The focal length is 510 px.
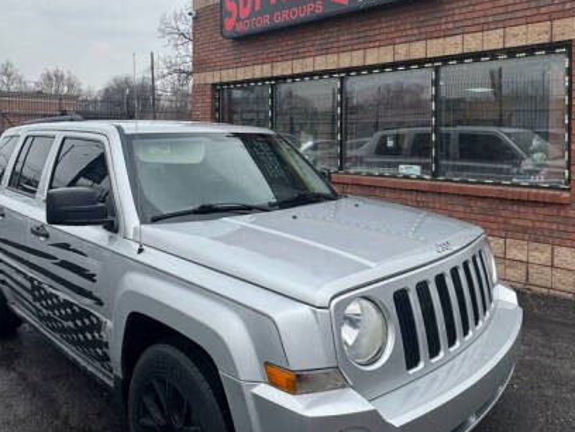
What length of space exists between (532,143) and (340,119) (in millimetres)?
2723

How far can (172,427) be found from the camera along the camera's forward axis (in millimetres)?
2351

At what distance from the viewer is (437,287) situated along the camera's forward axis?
90.7 inches

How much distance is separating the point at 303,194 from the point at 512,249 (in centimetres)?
344

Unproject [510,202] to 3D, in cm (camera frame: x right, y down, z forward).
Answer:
(250, -18, 568)

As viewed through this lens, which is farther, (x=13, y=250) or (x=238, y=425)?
(x=13, y=250)

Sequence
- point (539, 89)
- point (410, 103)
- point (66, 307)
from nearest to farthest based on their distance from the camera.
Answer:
point (66, 307) → point (539, 89) → point (410, 103)

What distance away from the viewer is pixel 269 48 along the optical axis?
8.08 metres

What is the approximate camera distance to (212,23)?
360 inches

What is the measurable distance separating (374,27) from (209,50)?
3.76m

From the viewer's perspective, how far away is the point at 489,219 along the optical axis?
5.87m

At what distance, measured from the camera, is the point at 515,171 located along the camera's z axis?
5.73m

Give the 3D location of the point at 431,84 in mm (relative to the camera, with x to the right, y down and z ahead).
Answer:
(1836, -1694, 6243)

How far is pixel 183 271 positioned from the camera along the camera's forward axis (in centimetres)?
222

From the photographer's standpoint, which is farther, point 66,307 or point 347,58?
point 347,58

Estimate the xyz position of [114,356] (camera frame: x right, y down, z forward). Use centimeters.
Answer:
(-85, 67, 261)

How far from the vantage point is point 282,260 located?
2107 millimetres

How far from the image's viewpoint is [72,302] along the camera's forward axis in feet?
9.88

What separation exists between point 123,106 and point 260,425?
25705mm

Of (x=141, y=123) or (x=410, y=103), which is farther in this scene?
(x=410, y=103)

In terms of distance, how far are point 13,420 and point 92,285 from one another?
1.17m

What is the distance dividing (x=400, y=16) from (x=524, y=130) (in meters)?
2.15

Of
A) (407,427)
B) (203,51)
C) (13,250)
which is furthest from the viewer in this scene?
(203,51)
